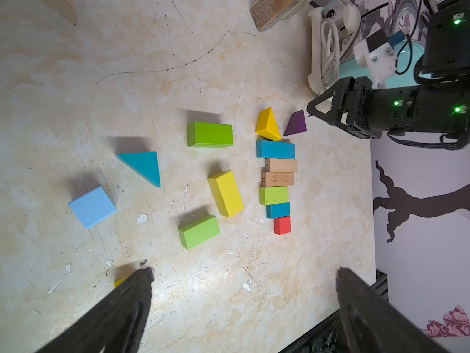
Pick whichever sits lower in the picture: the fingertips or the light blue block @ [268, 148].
the fingertips

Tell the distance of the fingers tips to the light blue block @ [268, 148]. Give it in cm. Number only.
28.2

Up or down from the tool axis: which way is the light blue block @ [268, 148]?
down

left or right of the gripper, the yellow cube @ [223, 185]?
left

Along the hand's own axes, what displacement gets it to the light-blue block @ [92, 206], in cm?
14.7 to the left, then 3.2 down, then 9.7 forward

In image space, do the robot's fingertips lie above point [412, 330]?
yes

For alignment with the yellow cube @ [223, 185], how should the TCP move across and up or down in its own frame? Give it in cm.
2.3 to the left, then 6.0 down

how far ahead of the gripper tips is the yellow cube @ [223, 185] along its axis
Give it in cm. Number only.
18.2

